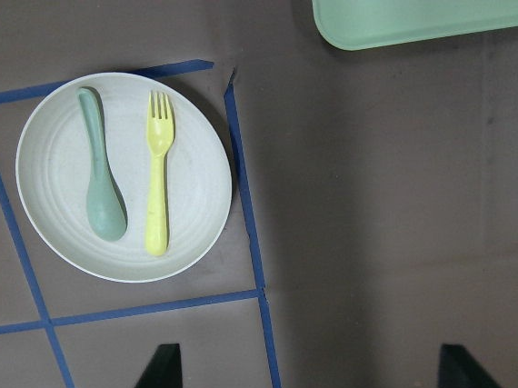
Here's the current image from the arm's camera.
(1) What would you say the width of the plate located at (195, 182) is? A rough figure will do. Answer in a sentence.
Solution: My estimate is 20 cm.
